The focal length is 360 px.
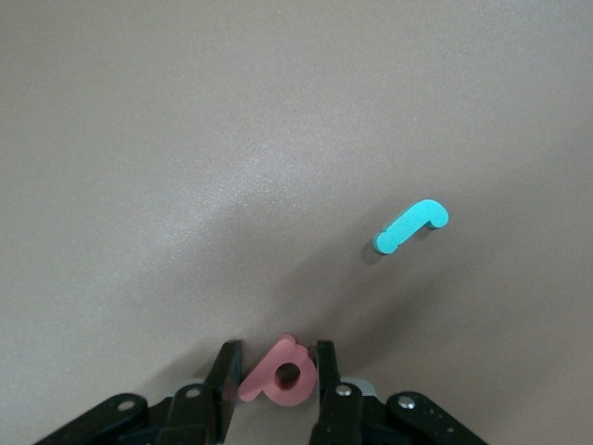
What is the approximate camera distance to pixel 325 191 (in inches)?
6.29

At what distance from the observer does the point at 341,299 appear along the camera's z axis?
15.9 cm

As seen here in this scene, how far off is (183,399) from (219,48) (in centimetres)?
14.2

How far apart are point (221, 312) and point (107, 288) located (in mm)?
52

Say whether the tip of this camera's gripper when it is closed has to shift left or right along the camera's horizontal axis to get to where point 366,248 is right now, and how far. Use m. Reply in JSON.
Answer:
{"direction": "right", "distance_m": 0.040}

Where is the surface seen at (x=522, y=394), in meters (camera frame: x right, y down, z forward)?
(0.101, 0.076, 0.161)

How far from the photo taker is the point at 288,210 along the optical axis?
0.159 m

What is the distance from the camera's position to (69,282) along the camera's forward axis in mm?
157

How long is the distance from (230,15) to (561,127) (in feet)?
0.520

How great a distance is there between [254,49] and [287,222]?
0.079 m

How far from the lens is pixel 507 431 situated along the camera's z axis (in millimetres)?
160

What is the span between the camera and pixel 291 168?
0.159m

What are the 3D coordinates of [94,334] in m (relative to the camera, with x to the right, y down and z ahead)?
(-0.090, 0.047, 0.157)

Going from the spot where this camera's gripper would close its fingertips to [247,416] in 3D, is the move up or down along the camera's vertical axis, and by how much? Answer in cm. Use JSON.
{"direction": "down", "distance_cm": 2.2}

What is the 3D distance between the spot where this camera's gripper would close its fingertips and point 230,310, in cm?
3.3

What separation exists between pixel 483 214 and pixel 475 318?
0.154 ft

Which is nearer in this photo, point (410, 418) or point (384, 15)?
point (410, 418)

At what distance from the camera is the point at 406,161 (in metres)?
0.161

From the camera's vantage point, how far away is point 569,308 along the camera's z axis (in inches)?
6.37

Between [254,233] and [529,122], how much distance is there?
0.442 feet

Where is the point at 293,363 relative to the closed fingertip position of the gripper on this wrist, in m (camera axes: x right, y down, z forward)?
(0.008, -0.002, -0.008)

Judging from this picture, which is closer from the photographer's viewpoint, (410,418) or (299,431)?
(410,418)

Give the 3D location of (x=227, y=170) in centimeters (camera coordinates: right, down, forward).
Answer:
(-3.2, -2.5, 15.9)

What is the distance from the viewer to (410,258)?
0.526ft
